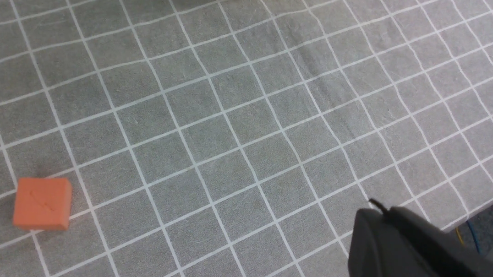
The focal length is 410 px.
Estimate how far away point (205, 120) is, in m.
0.399
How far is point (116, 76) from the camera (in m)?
0.392
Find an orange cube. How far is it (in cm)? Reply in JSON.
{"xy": [44, 193], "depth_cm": 31.1}
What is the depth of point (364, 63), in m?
0.466
